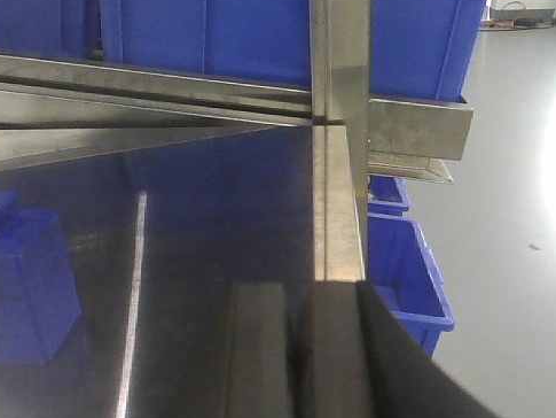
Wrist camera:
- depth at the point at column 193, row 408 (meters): 0.08
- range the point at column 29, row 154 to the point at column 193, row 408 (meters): 0.56
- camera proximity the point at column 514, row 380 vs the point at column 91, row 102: point at column 91, row 102
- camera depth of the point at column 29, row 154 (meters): 0.58
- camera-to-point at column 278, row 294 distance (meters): 0.11
